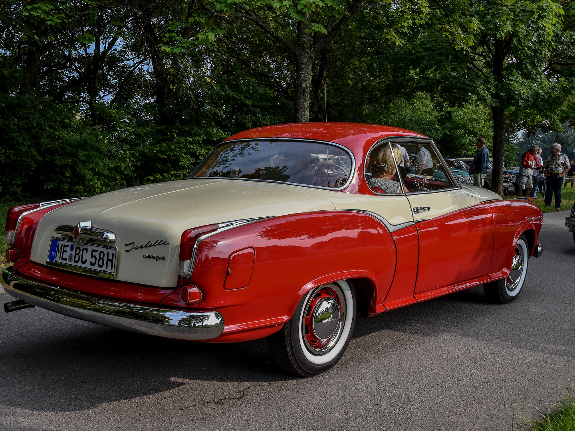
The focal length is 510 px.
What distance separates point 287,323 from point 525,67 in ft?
50.8

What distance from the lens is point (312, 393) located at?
3.06 m

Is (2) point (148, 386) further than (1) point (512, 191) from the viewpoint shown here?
No

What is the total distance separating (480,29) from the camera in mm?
14846

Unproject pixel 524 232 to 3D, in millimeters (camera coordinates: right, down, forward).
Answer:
(2507, 184, 5443)

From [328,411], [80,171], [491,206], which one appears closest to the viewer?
[328,411]

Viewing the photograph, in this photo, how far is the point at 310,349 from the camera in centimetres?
327

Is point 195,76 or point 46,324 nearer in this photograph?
point 46,324

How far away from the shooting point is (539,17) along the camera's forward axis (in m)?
14.0

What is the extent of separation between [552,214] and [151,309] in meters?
13.7

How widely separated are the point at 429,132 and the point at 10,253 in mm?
29395

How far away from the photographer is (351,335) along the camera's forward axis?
3.53 meters

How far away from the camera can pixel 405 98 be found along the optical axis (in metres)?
17.8

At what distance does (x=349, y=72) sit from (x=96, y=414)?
19.0 m

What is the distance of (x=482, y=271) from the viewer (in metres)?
4.65

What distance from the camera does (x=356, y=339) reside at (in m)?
4.08

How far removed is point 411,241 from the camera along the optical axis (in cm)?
378

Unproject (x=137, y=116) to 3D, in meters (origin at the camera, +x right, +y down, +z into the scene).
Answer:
(-4.32, -2.87, 14.86)

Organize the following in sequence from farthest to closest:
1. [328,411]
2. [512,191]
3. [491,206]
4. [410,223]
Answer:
[512,191] → [491,206] → [410,223] → [328,411]

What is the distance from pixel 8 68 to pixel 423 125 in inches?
922

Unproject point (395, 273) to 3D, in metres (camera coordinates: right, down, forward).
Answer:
(0.76, 0.41, 3.64)

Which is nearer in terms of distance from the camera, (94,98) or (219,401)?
(219,401)

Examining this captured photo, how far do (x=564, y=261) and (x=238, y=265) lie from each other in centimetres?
656
